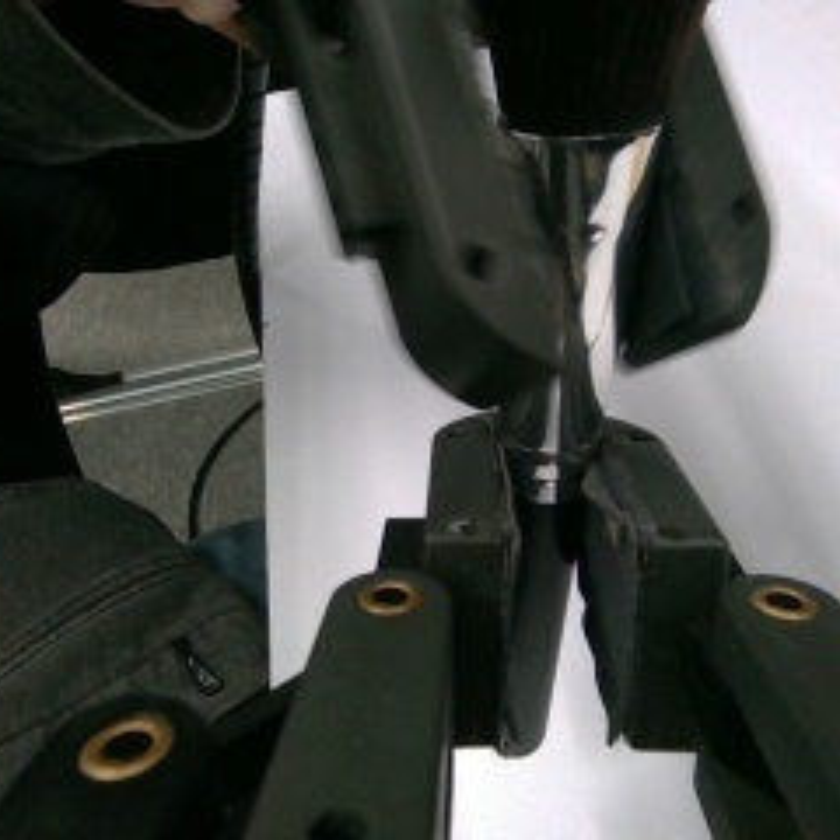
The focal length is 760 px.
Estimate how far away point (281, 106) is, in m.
0.441
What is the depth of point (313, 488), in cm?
25.4
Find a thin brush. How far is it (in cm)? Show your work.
Location: (586, 54)
Endpoints: (495, 68), (677, 68)
Apparent size = 677 − 495 = 182 px
Actual size ≈ 1.6 cm
Distance = focal length × actual size / apparent size = 760 × 1.6 / 182 = 6.7 cm
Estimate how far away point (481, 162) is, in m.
0.071
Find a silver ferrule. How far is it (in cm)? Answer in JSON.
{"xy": [593, 169], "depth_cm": 7.1}
